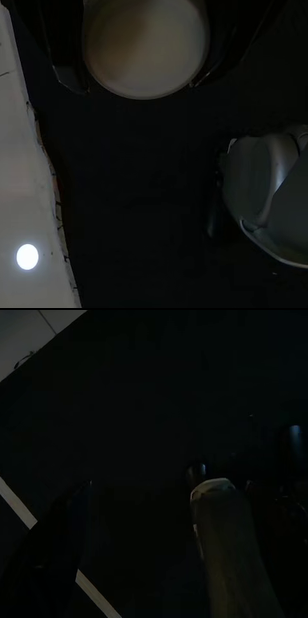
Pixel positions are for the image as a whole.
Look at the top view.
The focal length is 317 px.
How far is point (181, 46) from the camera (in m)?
0.086
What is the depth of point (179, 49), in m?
0.087
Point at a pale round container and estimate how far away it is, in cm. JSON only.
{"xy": [144, 37], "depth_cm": 8.5}
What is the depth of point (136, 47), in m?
0.086
